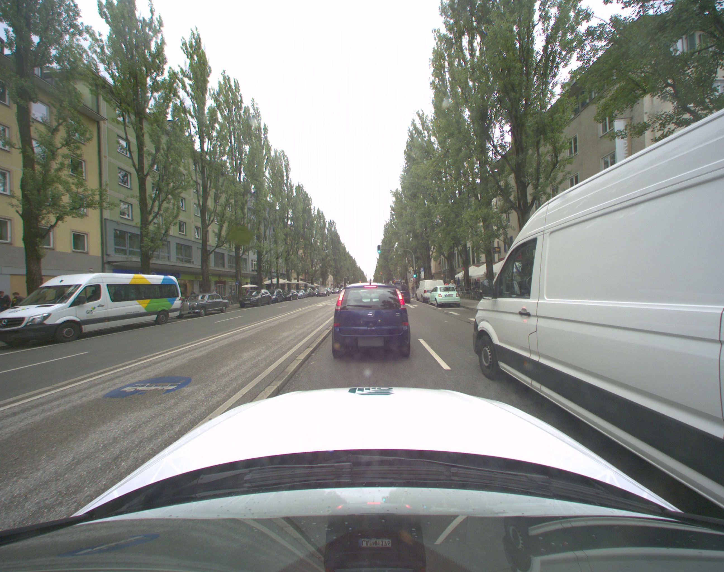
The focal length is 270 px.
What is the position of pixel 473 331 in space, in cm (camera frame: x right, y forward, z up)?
(199, 507, -87)

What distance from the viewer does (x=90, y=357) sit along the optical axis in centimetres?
683

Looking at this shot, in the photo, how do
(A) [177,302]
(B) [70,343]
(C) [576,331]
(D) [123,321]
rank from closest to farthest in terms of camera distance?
(C) [576,331], (B) [70,343], (D) [123,321], (A) [177,302]

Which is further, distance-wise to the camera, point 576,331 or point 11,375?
point 11,375

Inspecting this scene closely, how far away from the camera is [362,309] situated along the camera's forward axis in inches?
216

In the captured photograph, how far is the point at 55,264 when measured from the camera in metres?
19.2

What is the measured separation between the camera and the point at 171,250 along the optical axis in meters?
30.1

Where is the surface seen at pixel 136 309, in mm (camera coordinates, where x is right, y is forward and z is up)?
(-10641, 12483, -1152)

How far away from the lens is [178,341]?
8363mm

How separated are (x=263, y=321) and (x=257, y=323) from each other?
400 millimetres

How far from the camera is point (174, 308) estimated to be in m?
15.0

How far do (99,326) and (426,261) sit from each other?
3992 centimetres

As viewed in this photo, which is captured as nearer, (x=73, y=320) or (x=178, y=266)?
(x=73, y=320)

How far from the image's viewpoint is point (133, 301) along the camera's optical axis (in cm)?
1236

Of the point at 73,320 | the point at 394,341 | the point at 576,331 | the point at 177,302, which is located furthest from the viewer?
the point at 177,302

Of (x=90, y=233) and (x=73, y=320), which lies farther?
(x=90, y=233)

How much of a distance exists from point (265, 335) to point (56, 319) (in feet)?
25.6

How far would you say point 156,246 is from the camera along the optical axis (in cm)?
1963

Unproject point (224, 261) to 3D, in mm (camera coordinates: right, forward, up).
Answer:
(-21473, 40798, 3387)

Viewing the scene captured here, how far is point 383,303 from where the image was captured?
5.74 meters

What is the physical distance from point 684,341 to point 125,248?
33311 millimetres

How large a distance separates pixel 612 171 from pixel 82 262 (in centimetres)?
3052

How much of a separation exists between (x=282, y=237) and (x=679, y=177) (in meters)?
49.7
